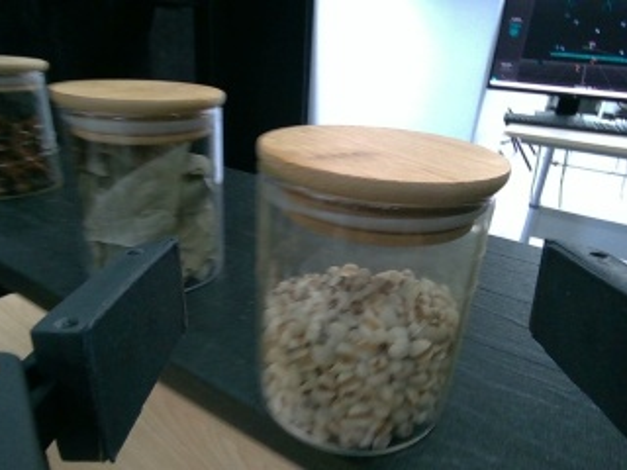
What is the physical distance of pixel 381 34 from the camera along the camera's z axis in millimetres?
1608

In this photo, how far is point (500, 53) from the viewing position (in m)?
1.53

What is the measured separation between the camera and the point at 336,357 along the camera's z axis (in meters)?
0.11

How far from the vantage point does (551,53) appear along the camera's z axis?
4.849 feet

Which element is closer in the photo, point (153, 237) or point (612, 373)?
point (612, 373)

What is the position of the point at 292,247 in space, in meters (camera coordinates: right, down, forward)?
(-0.005, 0.003, 0.108)

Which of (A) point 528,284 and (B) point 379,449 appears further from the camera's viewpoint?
(A) point 528,284

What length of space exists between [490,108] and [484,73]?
0.20 metres

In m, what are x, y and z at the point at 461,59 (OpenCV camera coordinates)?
(0.543, -0.644, 1.548)

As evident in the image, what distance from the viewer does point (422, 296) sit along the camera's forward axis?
10.5 cm

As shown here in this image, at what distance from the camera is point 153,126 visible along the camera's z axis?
16.1cm

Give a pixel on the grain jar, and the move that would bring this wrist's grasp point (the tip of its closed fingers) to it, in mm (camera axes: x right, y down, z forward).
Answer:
[377, 294], offset (5, 8, -9)

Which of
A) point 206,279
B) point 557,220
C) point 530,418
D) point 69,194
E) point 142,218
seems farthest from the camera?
point 557,220

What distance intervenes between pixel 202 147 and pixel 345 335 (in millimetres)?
108

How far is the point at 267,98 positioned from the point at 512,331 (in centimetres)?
156.3

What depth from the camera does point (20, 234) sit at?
0.786 ft

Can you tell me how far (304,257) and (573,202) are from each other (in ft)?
6.54

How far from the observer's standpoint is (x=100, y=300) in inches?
2.70
